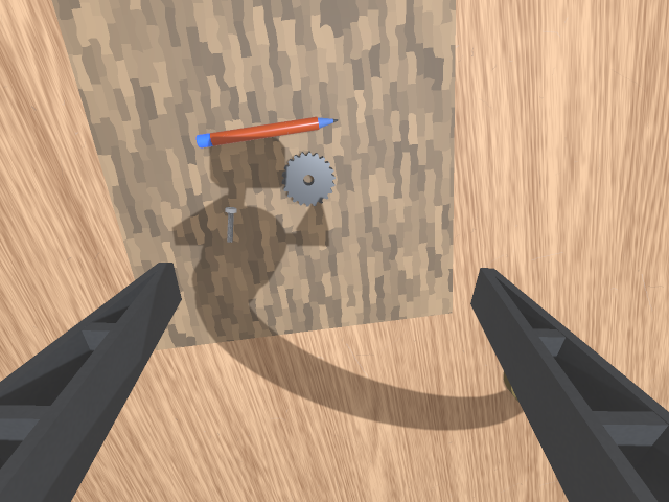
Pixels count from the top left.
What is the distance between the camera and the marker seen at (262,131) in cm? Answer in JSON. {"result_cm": 33.8}
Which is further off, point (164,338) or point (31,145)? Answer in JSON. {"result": "point (164,338)"}
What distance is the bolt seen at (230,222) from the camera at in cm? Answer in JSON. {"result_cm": 36.7}
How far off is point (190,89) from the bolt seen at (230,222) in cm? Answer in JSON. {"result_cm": 12.8}
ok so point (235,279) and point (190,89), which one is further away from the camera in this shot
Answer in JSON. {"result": "point (235,279)"}
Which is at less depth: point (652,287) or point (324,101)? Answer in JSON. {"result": "point (324,101)"}
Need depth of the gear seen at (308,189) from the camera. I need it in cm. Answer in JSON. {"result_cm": 34.8}
